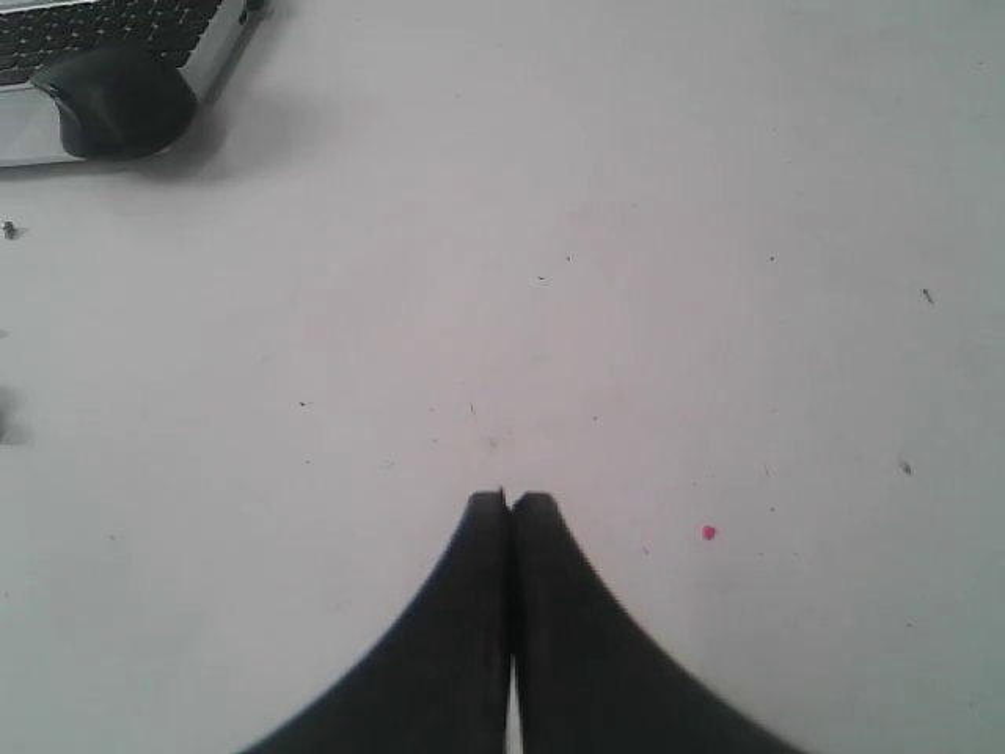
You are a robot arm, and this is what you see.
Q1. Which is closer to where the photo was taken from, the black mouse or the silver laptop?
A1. the black mouse

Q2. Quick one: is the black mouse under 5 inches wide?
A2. yes

